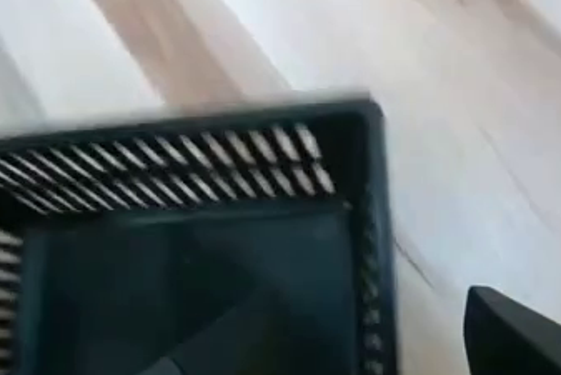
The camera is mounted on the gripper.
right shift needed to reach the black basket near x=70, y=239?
no
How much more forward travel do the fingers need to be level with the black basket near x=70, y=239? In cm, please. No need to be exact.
10cm
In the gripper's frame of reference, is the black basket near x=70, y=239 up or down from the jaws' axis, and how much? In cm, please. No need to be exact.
down 3cm
